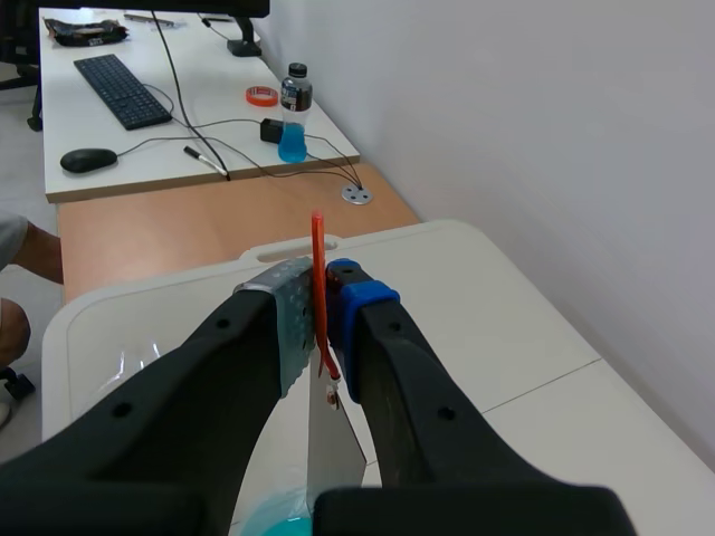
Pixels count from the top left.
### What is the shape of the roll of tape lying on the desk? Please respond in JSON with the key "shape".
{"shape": "ring"}

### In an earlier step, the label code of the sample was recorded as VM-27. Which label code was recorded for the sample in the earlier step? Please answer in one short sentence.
The recorded label code was VM-27.

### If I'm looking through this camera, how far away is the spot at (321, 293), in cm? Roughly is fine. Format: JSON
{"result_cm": 12}

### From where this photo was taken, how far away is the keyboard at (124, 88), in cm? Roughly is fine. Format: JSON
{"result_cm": 113}

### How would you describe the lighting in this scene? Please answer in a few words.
Bright and fairly even indoor lighting

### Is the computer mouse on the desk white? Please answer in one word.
No

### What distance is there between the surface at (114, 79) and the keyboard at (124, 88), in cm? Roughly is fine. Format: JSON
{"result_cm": 6}

